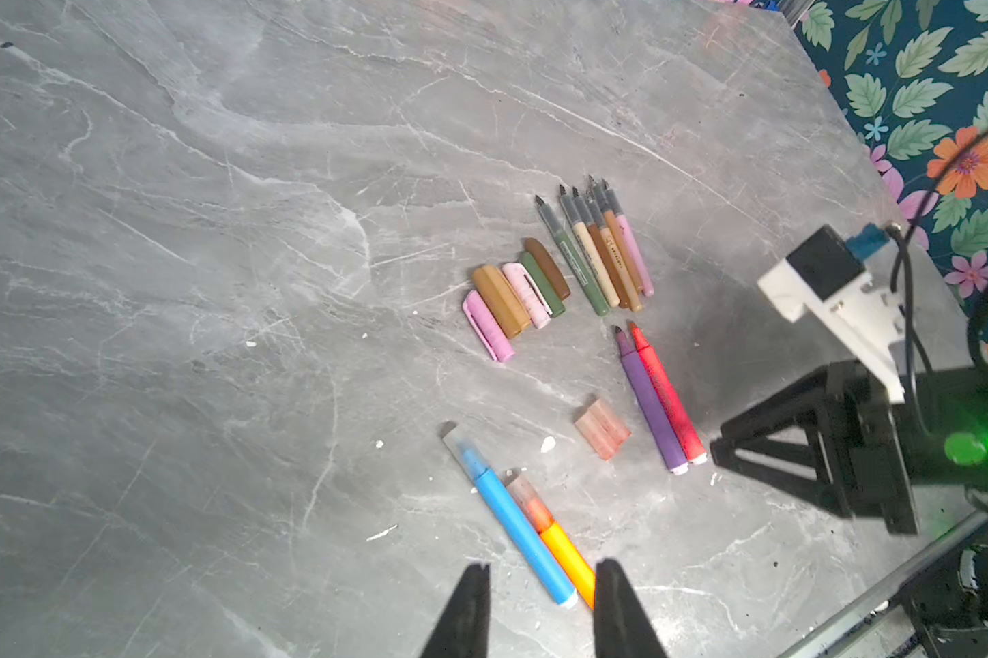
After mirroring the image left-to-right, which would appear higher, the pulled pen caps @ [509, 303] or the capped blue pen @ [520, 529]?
The pulled pen caps
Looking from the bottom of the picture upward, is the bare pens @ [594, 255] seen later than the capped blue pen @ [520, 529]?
Yes
